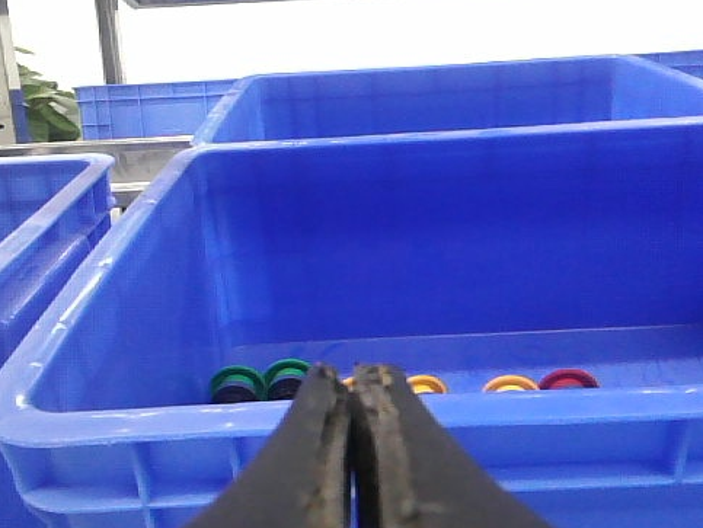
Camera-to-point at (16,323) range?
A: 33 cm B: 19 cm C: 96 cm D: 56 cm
A
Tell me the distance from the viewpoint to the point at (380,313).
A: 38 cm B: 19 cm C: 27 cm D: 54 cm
D
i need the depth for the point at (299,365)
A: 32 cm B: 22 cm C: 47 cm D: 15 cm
C
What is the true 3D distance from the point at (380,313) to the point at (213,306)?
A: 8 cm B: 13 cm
B
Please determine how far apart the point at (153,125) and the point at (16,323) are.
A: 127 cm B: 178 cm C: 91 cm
A
